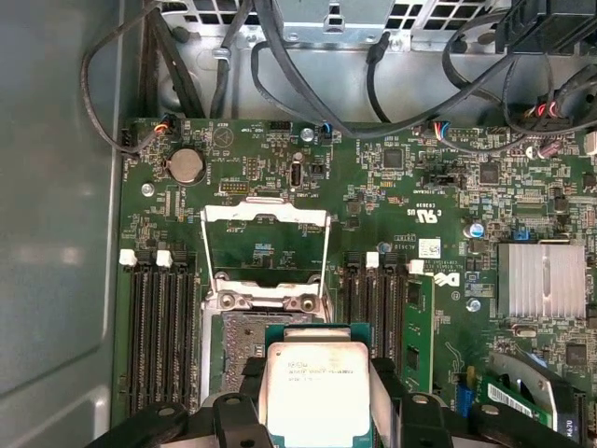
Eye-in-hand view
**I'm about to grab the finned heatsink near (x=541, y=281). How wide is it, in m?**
0.05

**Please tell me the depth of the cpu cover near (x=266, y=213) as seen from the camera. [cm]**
22

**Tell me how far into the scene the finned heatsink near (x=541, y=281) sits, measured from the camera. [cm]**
21

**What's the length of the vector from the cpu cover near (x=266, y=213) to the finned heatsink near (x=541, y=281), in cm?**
16

